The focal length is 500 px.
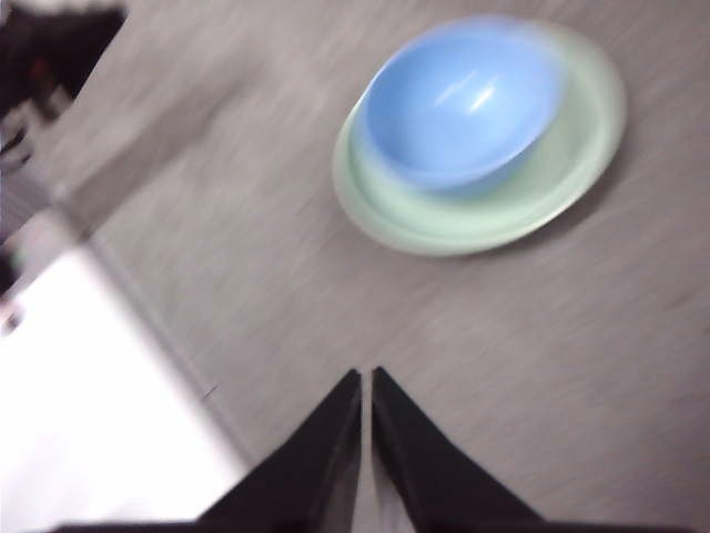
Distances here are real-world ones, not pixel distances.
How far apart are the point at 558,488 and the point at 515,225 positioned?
161 mm

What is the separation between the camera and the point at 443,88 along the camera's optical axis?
398mm

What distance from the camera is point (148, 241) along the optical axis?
0.454 metres

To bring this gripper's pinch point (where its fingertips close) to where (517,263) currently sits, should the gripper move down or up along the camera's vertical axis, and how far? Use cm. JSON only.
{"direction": "up", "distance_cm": 3.0}

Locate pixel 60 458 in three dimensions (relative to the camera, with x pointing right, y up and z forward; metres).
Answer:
(-0.227, -0.144, 0.375)

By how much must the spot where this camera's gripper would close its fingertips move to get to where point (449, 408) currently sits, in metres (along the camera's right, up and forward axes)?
(0.053, -0.060, 0.189)

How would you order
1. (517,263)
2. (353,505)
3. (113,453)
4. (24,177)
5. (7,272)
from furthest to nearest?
(24,177) → (7,272) → (113,453) → (517,263) → (353,505)

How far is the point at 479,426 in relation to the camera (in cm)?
30.2

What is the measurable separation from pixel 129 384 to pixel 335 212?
0.209m

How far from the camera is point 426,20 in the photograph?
47.8cm

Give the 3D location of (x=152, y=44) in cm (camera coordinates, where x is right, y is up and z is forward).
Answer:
(-25.2, 26.2, 60.0)

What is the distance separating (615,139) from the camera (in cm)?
36.2

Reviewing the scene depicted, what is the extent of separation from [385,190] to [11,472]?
1.185 ft

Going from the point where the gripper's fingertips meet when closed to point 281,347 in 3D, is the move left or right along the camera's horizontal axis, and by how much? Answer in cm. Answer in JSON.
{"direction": "left", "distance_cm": 6.2}

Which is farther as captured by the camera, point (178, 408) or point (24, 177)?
point (24, 177)

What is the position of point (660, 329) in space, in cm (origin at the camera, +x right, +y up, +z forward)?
(17.4, -3.8, 29.6)

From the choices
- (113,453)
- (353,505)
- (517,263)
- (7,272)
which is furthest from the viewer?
(7,272)

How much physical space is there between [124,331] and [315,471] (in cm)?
38.6

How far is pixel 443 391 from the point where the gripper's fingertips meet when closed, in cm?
20.7

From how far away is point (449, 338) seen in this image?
1.091ft

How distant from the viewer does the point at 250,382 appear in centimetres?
36.0

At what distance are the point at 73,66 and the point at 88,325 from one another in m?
0.209

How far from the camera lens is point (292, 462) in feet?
0.262

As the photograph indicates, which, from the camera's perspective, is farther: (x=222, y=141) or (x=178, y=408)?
(x=222, y=141)

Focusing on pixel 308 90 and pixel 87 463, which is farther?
pixel 308 90

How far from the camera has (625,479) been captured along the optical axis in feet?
0.883

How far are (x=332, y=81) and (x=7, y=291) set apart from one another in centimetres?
36.8
